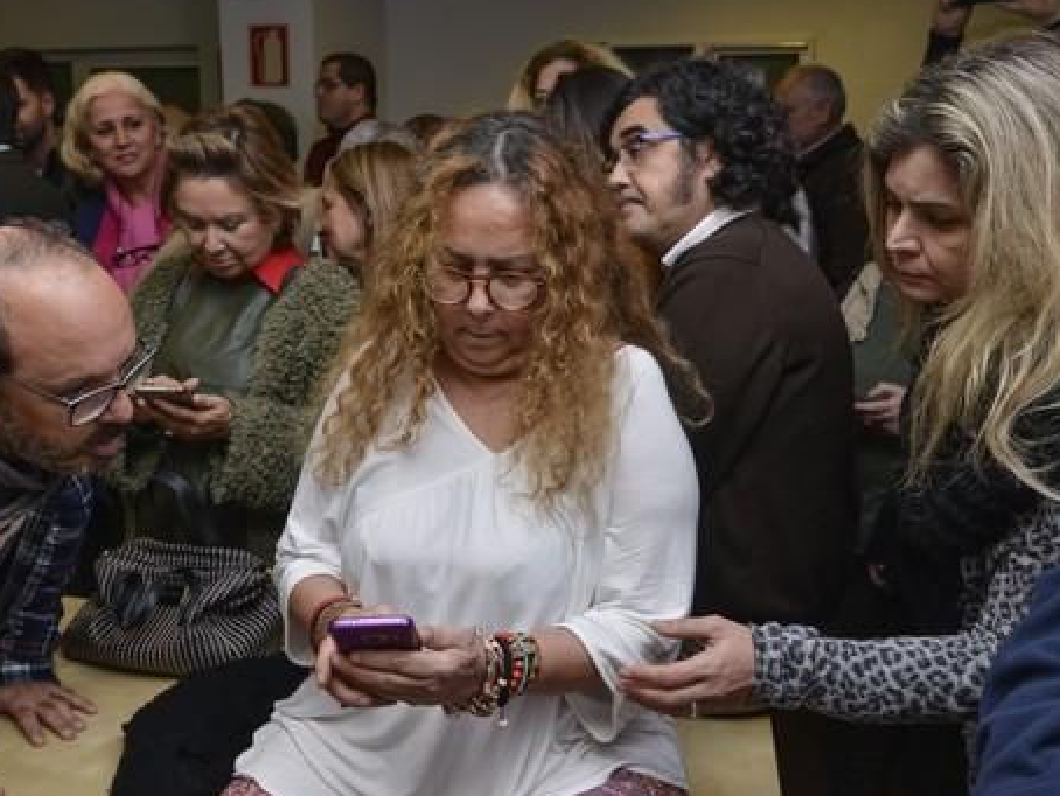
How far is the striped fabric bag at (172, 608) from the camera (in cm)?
185.4
